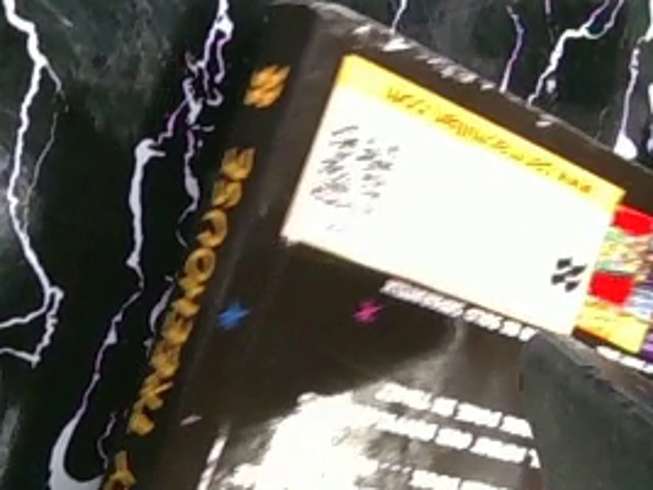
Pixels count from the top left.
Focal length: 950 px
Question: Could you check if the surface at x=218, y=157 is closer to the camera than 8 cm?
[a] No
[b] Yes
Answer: a

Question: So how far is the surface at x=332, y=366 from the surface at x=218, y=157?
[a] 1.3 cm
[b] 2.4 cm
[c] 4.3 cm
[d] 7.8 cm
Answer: c

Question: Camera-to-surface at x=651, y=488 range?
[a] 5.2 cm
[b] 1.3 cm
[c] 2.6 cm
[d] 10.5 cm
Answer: d

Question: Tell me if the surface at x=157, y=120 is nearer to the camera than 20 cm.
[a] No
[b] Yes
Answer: b

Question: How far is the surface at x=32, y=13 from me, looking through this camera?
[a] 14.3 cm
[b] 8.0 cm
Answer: a

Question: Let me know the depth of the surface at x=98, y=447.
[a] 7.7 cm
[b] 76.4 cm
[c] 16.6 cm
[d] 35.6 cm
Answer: c

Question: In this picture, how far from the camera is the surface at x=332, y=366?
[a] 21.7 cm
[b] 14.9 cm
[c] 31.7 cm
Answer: b

